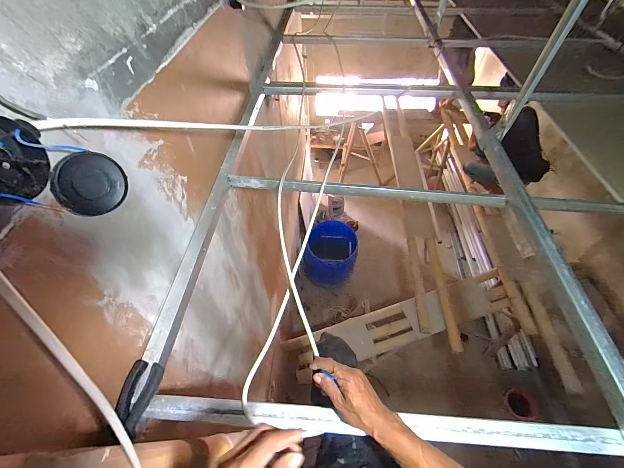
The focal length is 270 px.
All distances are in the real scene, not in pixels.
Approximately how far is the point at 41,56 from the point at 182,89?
303mm

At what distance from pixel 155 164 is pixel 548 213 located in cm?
281.2

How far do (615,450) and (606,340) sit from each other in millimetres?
168

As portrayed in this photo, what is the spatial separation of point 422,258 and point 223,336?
6.026 ft

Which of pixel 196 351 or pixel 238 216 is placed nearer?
pixel 196 351

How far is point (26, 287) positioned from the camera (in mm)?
319

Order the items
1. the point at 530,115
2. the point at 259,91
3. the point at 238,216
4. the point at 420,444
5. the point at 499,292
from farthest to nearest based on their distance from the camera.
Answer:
1. the point at 499,292
2. the point at 530,115
3. the point at 259,91
4. the point at 238,216
5. the point at 420,444

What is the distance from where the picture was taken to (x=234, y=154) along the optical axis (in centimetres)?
90.0

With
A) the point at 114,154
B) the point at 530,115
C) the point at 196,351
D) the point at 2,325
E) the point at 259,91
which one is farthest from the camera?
the point at 530,115

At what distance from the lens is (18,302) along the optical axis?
0.818 ft

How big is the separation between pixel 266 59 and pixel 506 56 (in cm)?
110.7

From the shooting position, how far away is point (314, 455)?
52.2 cm

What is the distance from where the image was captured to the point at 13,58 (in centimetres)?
31.3

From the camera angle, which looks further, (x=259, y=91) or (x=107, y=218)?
(x=259, y=91)

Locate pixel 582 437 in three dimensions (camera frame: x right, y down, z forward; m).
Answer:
(0.442, 0.332, 0.443)

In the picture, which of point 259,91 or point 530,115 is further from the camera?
point 530,115

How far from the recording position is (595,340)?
0.495 meters

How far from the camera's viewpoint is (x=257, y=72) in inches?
45.46

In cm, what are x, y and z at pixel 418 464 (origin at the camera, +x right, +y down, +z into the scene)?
(14.8, 31.9, 37.6)

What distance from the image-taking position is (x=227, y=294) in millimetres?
971

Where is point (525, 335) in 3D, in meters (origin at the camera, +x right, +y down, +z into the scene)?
(1.768, 0.844, 2.245)

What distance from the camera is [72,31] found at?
1.219ft

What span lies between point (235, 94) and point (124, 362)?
0.856 m
